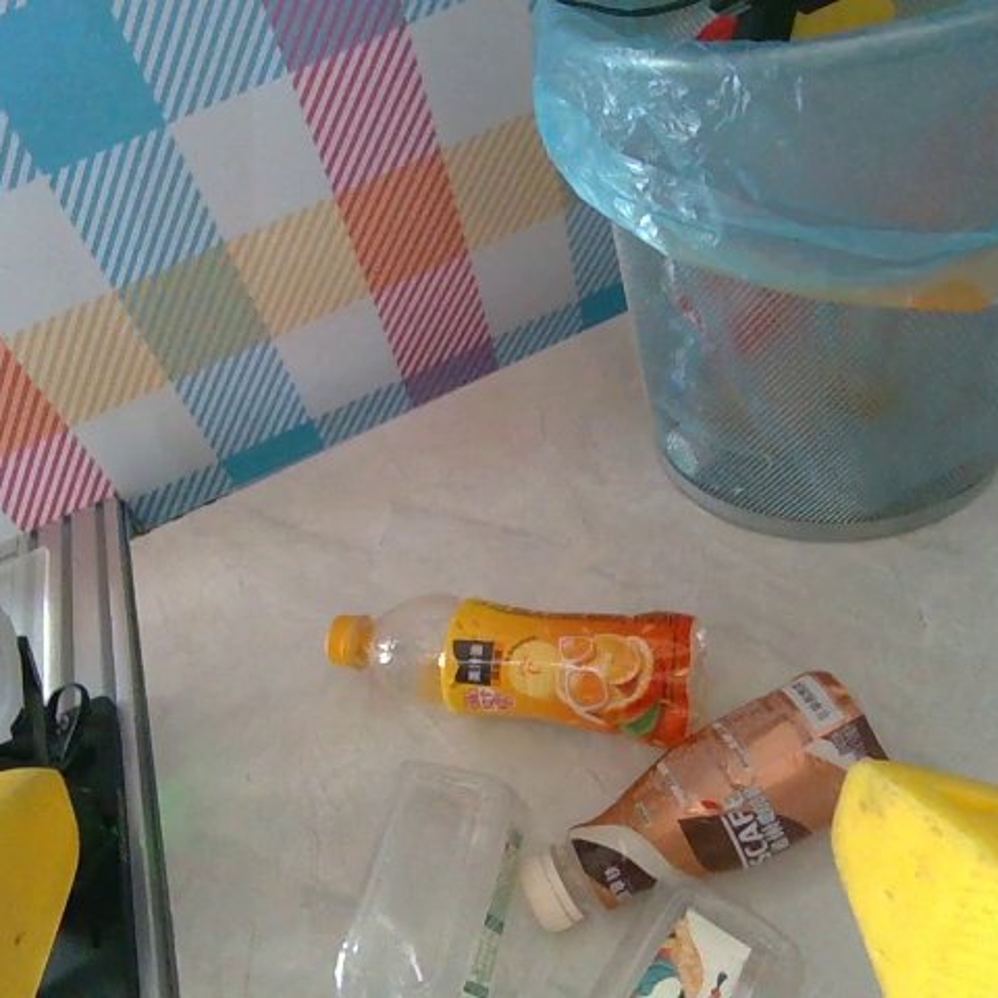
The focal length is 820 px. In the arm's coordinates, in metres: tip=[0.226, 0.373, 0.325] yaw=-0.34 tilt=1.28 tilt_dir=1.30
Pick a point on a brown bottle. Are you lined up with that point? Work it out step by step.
Brown bottle: at (743, 801)
Going straight down, the gripper lands: below the picture
Offset right in the picture ≈ 0.065 m
Offset up in the picture ≈ 0.115 m
Picture right, in the arm's axes = (cos(yaw), sin(yaw)) = (cos(-0.34), sin(-0.34)) = (0.943, -0.333)
Picture up, in the arm's axes = (-sin(yaw), cos(yaw)) = (0.333, 0.943)
Move = offset right × picture right + offset up × picture up = 0.065 × (0.943, -0.333) + 0.115 × (0.333, 0.943) = (0.100, 0.087) m
Goal = tip + move = (0.226, 0.373) + (0.100, 0.087) = (0.326, 0.460) m
Distance to move = √(0.100² + 0.087²) = 0.133 m
Lined up (within 0.02 m)? 0.133 ≥ 0.02, so no
